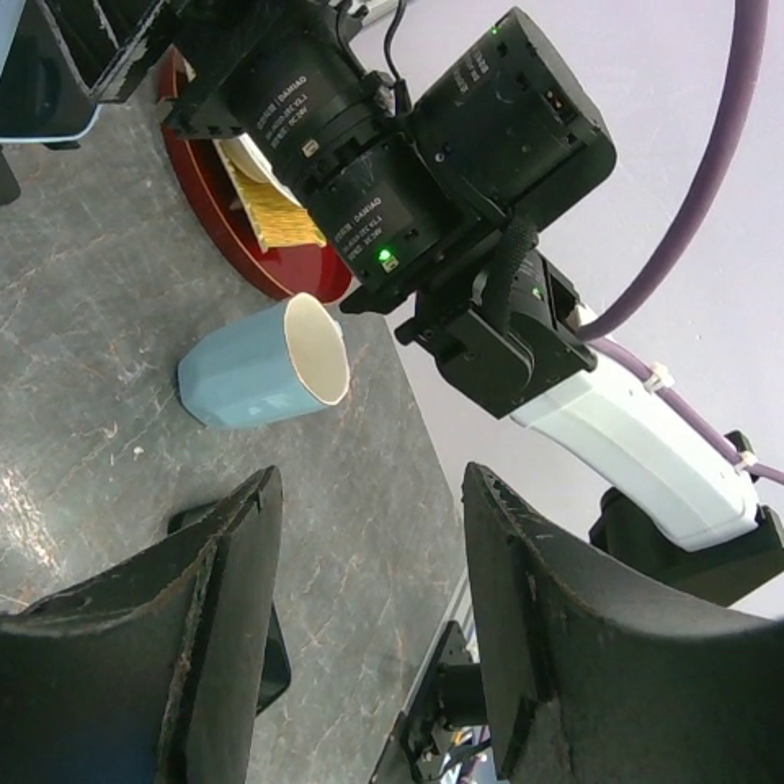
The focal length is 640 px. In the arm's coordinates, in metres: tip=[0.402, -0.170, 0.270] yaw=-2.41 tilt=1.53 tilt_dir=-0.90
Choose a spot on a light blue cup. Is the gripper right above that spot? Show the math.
Light blue cup: pixel (276, 366)
Spot straight below the gripper: left of the image
Offset right in the image ≈ 0.136 m
Offset up in the image ≈ 0.189 m
Image right, in the arm's axes = (cos(yaw), sin(yaw)) = (cos(-2.41), sin(-2.41)) = (-0.744, -0.668)
Image up, in the arm's axes = (-sin(yaw), cos(yaw)) = (0.668, -0.744)
Move = offset right × image right + offset up × image up = 0.136 × (-0.744, -0.668) + 0.189 × (0.668, -0.744) = (0.025, -0.231) m
New position = tip + move = (0.402, -0.170) + (0.025, -0.231) = (0.427, -0.401) m
Length of the move = √(0.025² + (-0.231)²) = 0.232 m
Lined up (within 0.02 m)? 0.232 ≥ 0.02, so no
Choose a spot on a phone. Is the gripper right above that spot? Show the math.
Phone: pixel (26, 98)
Spot straight below the gripper: left of the image
Offset right in the image ≈ -0.060 m (measured parallel to the ground, though from here the point appears right of the landing spot)
Offset up in the image ≈ 0.228 m
Image right, in the arm's axes = (cos(yaw), sin(yaw)) = (cos(-2.41), sin(-2.41)) = (-0.744, -0.668)
Image up, in the arm's axes = (-sin(yaw), cos(yaw)) = (0.668, -0.744)
Move = offset right × image right + offset up × image up = -0.060 × (-0.744, -0.668) + 0.228 × (0.668, -0.744) = (0.197, -0.130) m
New position = tip + move = (0.402, -0.170) + (0.197, -0.130) = (0.599, -0.300) m
Length of the move = √(0.197² + (-0.130)²) = 0.236 m
Lined up (within 0.02 m)? 0.236 ≥ 0.02, so no
